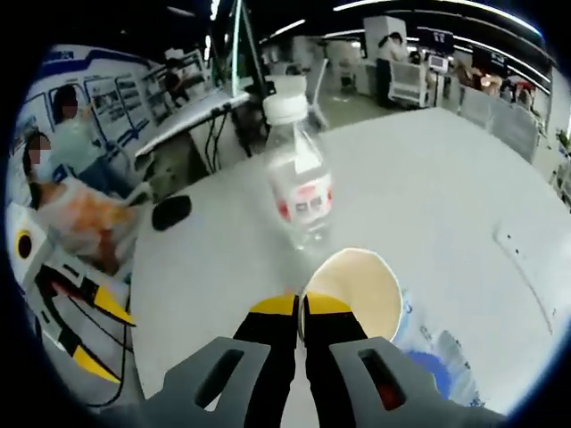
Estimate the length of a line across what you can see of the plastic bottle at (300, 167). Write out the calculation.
True span ≈ 4.7 cm
Endpoints: (268, 177), (324, 160)
Span in pixels = √((324 - 268)² + (177 - 160)²) = 59 px
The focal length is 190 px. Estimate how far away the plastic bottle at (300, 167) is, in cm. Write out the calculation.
Distance = focal length · true span / span in pixels = 190 · 4.7 / 59 = 15.1 cm
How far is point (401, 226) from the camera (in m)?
0.226
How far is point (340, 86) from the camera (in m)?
3.464
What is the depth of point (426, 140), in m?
0.375
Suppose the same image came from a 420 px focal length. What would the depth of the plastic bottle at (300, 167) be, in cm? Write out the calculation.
Distance = focal length · true span / span in pixels = 420 · 4.7 / 59 = 33.5 cm
